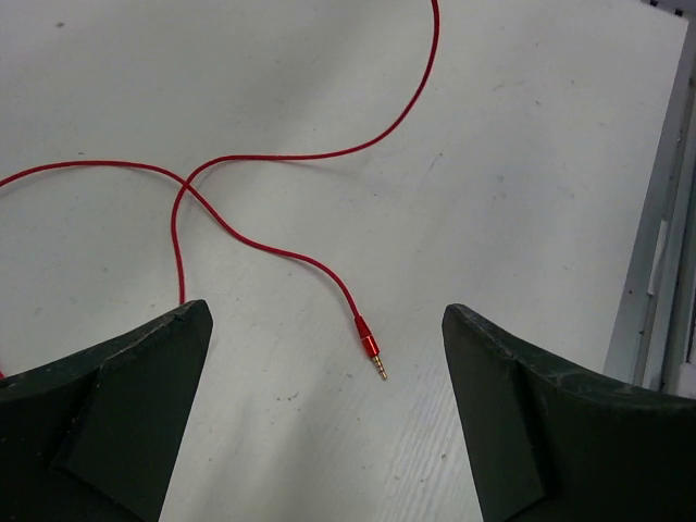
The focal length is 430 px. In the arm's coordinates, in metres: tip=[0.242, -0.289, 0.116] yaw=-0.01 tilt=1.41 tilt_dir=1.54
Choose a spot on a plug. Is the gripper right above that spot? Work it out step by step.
Plug: at (374, 353)
Going straight down, the gripper lands at: (312, 387)
Gap right in the picture ≈ 0.035 m
Gap up in the picture ≈ 0.019 m
Picture right, in the arm's axes = (cos(yaw), sin(yaw)) = (cos(-0.01), sin(-0.01)) = (1.000, -0.010)
Picture up, in the arm's axes = (-sin(yaw), cos(yaw)) = (0.010, 1.000)
Move = gap right * picture right + gap up * picture up = 0.035 * (1.000, -0.010) + 0.019 * (0.010, 1.000) = (0.035, 0.019) m
Target = tip + move = (0.242, -0.289) + (0.035, 0.019) = (0.277, -0.270) m
Length of the move = sqrt(0.035^2 + 0.019^2) = 0.040 m
Lined up (within 0.02 m)? 0.040 >= 0.02, so no
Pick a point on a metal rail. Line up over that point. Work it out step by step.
Metal rail: at (663, 250)
Going straight down, the gripper lands at: (312, 387)
Gap right in the picture ≈ 0.256 m
Gap up in the picture ≈ 0.108 m
Picture right, in the arm's axes = (cos(yaw), sin(yaw)) = (cos(-0.01), sin(-0.01)) = (1.000, -0.010)
Picture up, in the arm's axes = (-sin(yaw), cos(yaw)) = (0.010, 1.000)
Move = gap right * picture right + gap up * picture up = 0.256 * (1.000, -0.010) + 0.108 * (0.010, 1.000) = (0.257, 0.105) m
Target = tip + move = (0.242, -0.289) + (0.257, 0.105) = (0.499, -0.184) m
Length of the move = sqrt(0.257^2 + 0.105^2) = 0.278 m
Lined up to begin with (within 0.02 m)? 0.278 >= 0.02, so no
